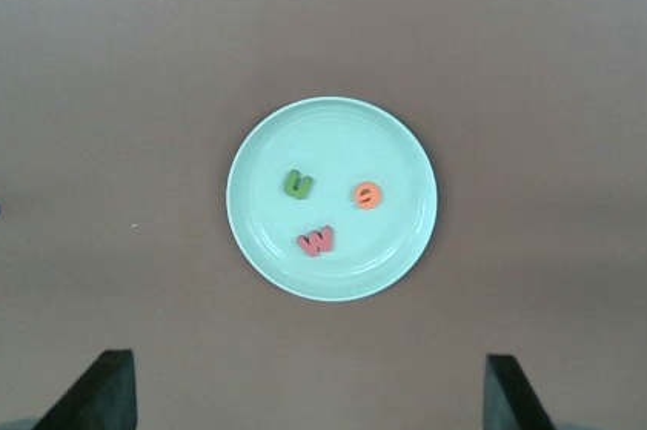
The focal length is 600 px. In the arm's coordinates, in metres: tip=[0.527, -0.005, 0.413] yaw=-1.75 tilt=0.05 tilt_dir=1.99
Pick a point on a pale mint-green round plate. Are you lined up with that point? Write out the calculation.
Pale mint-green round plate: at (345, 142)
Spot straight below the gripper: (357, 151)
Offset right in the picture ~ -0.012 m
Offset up in the picture ~ 0.009 m
Picture right, in the arm's axes = (cos(yaw), sin(yaw)) = (cos(-1.75), sin(-1.75)) = (-0.178, -0.984)
Picture up, in the arm's axes = (-sin(yaw), cos(yaw)) = (0.984, -0.178)
Move = offset right * picture right + offset up * picture up = -0.012 * (-0.178, -0.984) + 0.009 * (0.984, -0.178) = (0.011, 0.010) m
New position = tip + move = (0.527, -0.005) + (0.011, 0.010) = (0.538, 0.005) m
Length of the move = sqrt(0.011**2 + 0.010**2) = 0.015 m
Lined up (within 0.02 m)? 0.015 < 0.02, so yes
